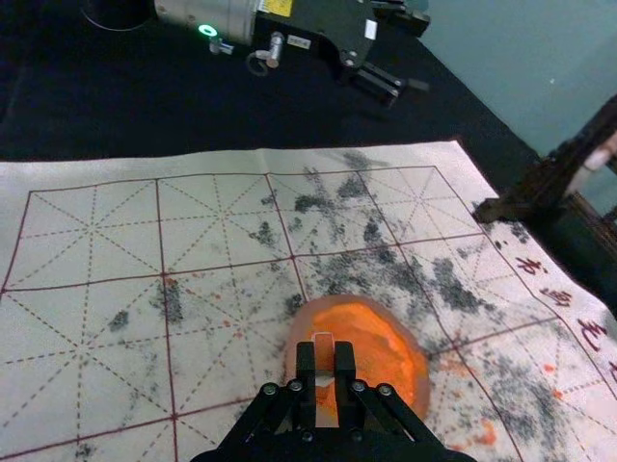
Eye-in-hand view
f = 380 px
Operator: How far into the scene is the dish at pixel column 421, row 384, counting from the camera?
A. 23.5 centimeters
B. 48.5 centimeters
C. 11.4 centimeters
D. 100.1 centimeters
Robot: A.
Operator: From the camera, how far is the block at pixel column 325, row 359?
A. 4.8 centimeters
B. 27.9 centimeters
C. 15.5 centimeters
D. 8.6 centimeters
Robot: C.
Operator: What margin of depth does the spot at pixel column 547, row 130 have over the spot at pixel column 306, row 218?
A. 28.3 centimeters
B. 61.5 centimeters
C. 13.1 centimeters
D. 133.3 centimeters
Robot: C.
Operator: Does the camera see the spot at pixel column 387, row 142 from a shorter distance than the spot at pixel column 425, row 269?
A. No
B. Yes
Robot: A.
